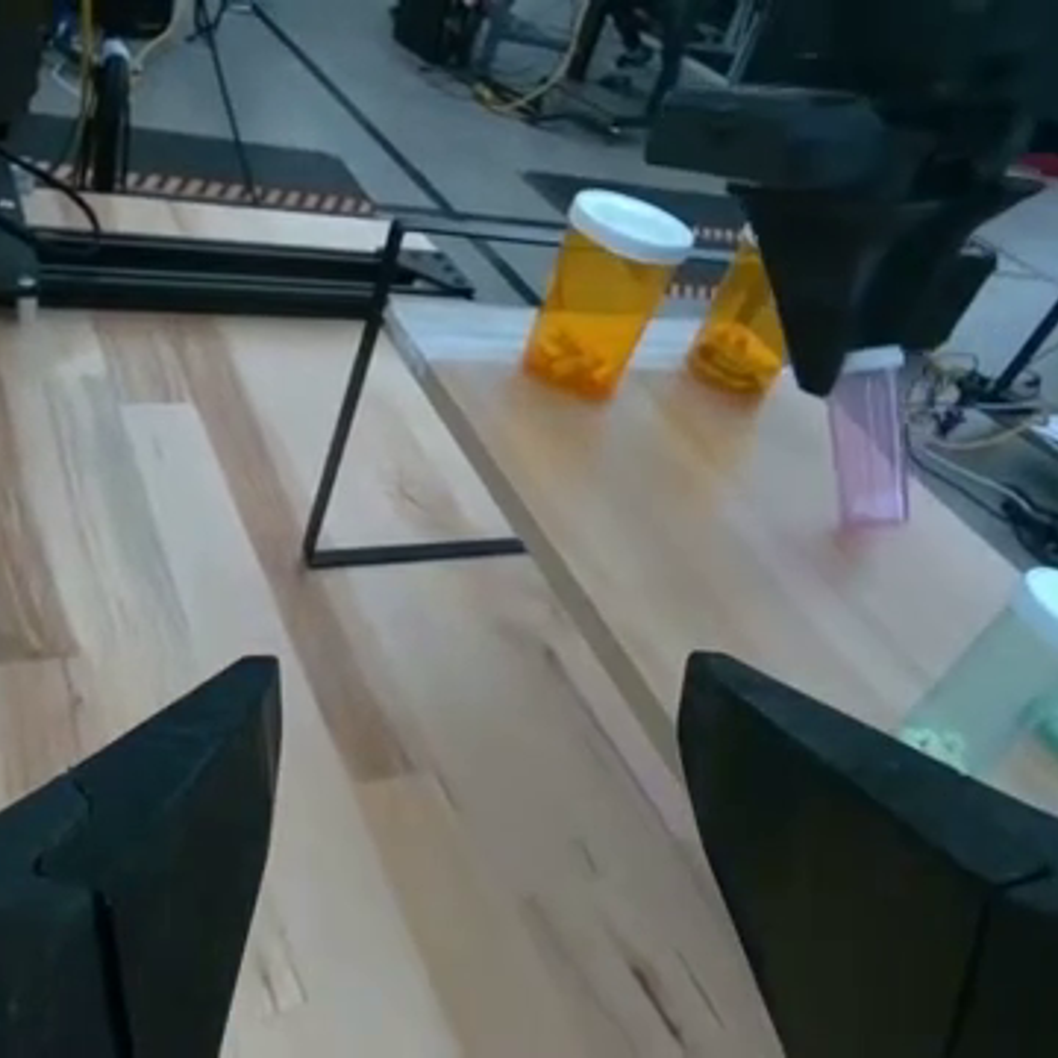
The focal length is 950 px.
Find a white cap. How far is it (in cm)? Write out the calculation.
Location: (621, 221)
Opposite edges: (571, 204), (688, 251)
Size in pixels = sqrt((688 - 571)^2 + (251 - 204)^2) = 126 px
Actual size ≈ 4.4 cm
Distance from the camera = focal length * actual size / size in pixels = 950 * 4.4 / 126 = 33.2 cm
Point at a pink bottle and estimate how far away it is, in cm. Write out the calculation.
Location: (862, 407)
Opposite edges: (833, 437), (904, 435)
Size in pixels = sqrt((904 - 833)^2 + (437 - 435)^2) = 71 px
Actual size ≈ 2.4 cm
Distance from the camera = focal length * actual size / size in pixels = 950 * 2.4 / 71 = 32.1 cm
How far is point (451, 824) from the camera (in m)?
0.381
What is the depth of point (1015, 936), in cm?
5.6
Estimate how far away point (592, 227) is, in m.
0.334
